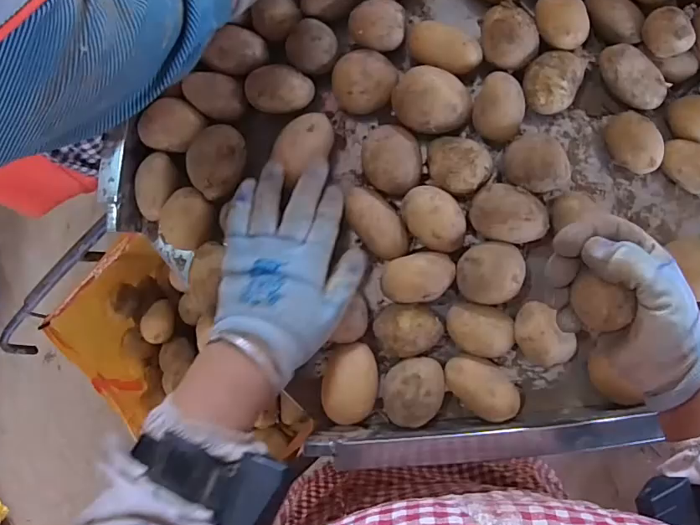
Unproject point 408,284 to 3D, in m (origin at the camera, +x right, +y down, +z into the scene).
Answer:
(0.045, 0.017, 0.393)

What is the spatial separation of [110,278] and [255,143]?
0.285 meters

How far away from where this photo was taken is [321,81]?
1.450ft

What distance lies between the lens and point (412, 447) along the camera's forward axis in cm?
44.7

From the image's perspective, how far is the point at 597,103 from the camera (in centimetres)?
41.1

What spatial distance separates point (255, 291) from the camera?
0.360m

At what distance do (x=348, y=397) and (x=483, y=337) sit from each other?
11.9 centimetres

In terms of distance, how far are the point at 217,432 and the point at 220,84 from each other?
29.0 cm

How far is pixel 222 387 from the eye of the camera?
12.37 inches

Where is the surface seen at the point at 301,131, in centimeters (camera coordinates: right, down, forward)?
(-4.0, -10.7, 41.0)

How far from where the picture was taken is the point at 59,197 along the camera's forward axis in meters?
0.494

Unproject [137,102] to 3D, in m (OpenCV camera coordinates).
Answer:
(-0.120, -0.093, 0.263)

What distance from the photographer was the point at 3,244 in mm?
1304

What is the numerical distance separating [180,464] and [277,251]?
16.5 centimetres

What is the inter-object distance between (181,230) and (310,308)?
5.75 inches

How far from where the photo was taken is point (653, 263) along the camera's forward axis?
0.827 ft

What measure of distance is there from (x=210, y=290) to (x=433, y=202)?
0.190 m

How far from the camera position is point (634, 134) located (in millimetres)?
374
